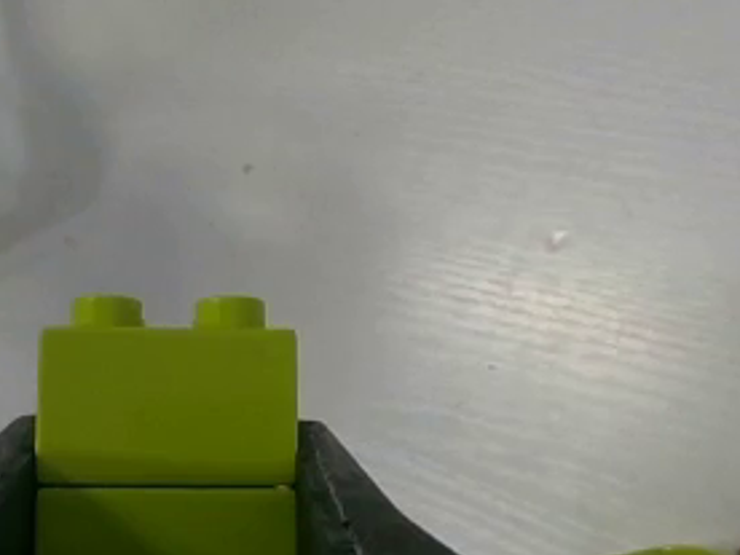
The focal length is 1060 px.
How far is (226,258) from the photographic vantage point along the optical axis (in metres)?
0.352

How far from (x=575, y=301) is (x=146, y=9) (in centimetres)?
19.8

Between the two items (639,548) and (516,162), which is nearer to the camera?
(639,548)

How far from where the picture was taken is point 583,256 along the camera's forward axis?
0.996 ft

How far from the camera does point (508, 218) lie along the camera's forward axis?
12.40 inches

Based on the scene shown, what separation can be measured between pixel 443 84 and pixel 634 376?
107 mm

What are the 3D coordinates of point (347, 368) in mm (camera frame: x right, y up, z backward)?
(-8, -28, -325)

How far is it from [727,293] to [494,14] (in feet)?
0.360

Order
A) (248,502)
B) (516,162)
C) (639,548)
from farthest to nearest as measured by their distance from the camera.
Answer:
1. (516,162)
2. (639,548)
3. (248,502)

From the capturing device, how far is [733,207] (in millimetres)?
291

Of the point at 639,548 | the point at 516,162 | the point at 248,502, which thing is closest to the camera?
the point at 248,502

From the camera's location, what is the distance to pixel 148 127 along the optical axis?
378 mm

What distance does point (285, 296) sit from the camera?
0.339 metres

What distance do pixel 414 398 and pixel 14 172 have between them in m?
0.176

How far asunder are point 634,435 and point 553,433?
0.021 metres

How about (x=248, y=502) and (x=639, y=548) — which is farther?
(x=639, y=548)

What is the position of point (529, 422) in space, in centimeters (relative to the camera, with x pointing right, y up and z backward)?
(4.3, -4.0, -29.9)

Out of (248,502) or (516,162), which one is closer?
(248,502)

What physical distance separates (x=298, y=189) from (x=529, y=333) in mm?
91

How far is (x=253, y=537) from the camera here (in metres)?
0.121

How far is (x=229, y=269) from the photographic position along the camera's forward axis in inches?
13.79

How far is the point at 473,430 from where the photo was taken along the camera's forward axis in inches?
12.00

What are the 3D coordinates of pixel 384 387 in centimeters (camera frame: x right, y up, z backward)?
(0.4, -3.3, -31.8)
